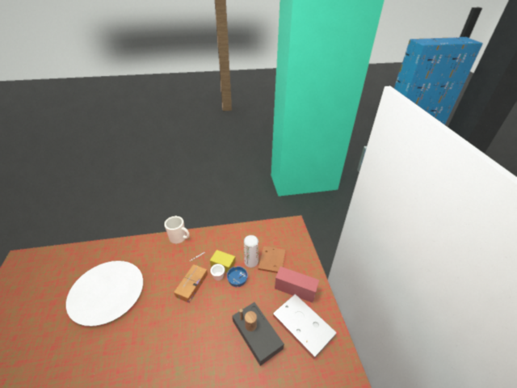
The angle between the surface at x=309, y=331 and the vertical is 89 degrees.
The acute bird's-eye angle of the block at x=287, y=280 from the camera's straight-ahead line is 68 degrees.
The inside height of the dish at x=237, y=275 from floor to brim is 2 cm.
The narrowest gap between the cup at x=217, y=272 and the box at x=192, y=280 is 2 cm.
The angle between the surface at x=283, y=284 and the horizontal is 89 degrees.
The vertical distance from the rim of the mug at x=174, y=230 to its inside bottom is 9 cm.
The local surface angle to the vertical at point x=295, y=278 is 90 degrees.
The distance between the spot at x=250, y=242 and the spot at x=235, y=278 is 15 cm.
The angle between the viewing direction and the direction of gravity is 49 degrees.
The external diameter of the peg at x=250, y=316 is 4 cm.
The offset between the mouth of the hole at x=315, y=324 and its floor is 1 cm.
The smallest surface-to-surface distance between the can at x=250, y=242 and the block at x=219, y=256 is 3 cm.
